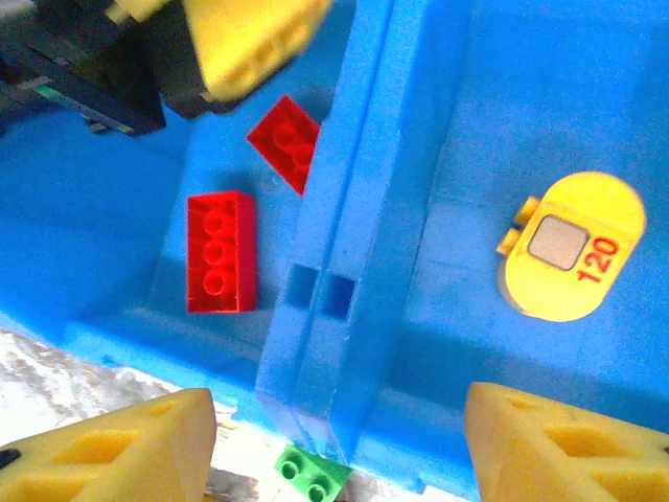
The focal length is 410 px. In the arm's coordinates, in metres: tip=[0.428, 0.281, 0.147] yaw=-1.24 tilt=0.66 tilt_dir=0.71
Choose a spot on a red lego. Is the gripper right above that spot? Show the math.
Red lego: at (222, 219)
Where the gripper would land: (405, 357)
Error right in the picture ≈ -0.091 m
Error up in the picture ≈ 0.074 m
Picture right, in the arm's axes = (cos(yaw), sin(yaw)) = (cos(-1.24), sin(-1.24)) = (0.325, -0.946)
Picture up, in the arm's axes = (-sin(yaw), cos(yaw)) = (0.946, 0.325)
Move = error right × picture right + error up × picture up = -0.091 × (0.325, -0.946) + 0.074 × (0.946, 0.325) = (0.040, 0.110) m
Target = tip + move = (0.428, 0.281) + (0.040, 0.110) = (0.468, 0.391) m
Distance to move = √(0.040² + 0.110²) = 0.117 m
Lined up (within 0.02 m)? 0.117 ≥ 0.02, so no
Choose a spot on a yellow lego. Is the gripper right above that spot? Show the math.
Yellow lego: at (575, 241)
Where the gripper would land: (405, 357)
Error right in the picture ≈ 0.072 m
Error up in the picture ≈ 0.047 m
Picture right, in the arm's axes = (cos(yaw), sin(yaw)) = (cos(-1.24), sin(-1.24)) = (0.325, -0.946)
Picture up, in the arm's axes = (-sin(yaw), cos(yaw)) = (0.946, 0.325)
Move = error right × picture right + error up × picture up = 0.072 × (0.325, -0.946) + 0.047 × (0.946, 0.325) = (0.068, -0.053) m
Target = tip + move = (0.428, 0.281) + (0.068, -0.053) = (0.496, 0.228) m
Distance to move = √(0.068² + (-0.053)²) = 0.086 m
Lined up (within 0.02 m)? 0.086 ≥ 0.02, so no
